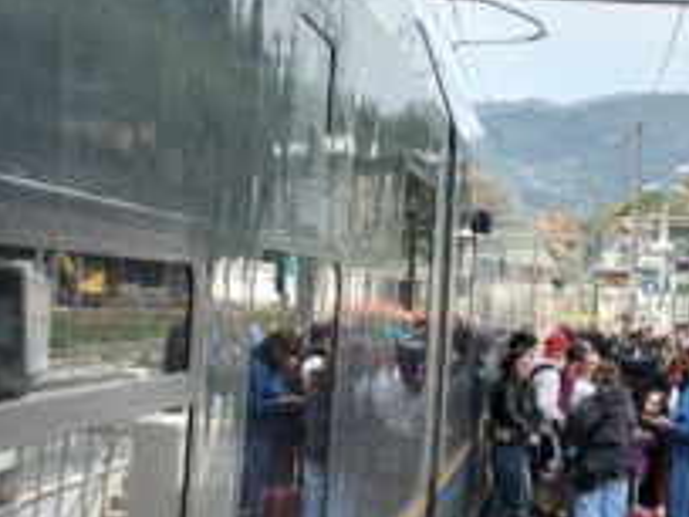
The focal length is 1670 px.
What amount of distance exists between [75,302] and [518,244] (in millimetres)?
12978

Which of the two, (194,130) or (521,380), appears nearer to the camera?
(194,130)

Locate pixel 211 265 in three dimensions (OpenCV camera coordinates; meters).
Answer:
(-0.26, 0.01, 3.38)

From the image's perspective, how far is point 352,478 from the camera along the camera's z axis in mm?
5564

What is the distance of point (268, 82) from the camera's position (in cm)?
385

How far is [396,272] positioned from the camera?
22.5ft

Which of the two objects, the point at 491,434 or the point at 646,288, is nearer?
the point at 491,434

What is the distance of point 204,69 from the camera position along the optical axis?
3.25m

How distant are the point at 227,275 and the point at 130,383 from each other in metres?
0.68

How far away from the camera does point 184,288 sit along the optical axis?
3216 mm

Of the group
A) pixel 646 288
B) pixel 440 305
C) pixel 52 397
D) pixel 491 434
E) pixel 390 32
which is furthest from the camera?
pixel 646 288

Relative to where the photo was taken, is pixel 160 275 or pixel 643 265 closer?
pixel 160 275

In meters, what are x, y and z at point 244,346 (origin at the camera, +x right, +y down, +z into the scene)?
(-0.22, 0.19, 3.74)

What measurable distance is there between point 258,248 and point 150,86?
977 mm

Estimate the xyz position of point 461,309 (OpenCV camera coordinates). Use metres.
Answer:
(0.73, 0.32, 10.44)

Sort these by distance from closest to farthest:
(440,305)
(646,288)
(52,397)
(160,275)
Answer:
(52,397) < (160,275) < (440,305) < (646,288)

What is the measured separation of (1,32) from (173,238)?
90 centimetres

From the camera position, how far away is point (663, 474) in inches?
457

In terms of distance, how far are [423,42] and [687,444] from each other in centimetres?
421

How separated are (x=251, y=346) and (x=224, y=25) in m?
0.79

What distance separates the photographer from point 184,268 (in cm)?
320

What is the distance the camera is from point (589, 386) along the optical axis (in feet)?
35.5

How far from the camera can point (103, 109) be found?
2.65 metres
